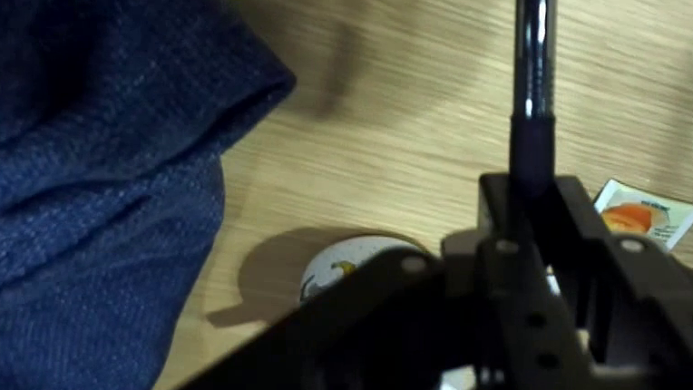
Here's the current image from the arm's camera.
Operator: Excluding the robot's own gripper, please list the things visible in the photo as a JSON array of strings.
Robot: ["dark blue fabric", "white rounded object with a yellow design", "small packet with an orange picture", "dark shiny rod", "wooden surface"]
Operator: Depth-wise, which is further back, the spot at (163, 41) or the point at (538, 17)?
Robot: spot at (163, 41)
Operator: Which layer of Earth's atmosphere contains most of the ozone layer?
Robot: The stratosphere
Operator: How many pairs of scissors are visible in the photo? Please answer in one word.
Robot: Zero
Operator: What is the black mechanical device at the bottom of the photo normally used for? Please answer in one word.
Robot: Gripping
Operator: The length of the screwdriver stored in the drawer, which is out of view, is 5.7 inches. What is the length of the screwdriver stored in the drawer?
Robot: The screwdriver is 5.7 inches long.
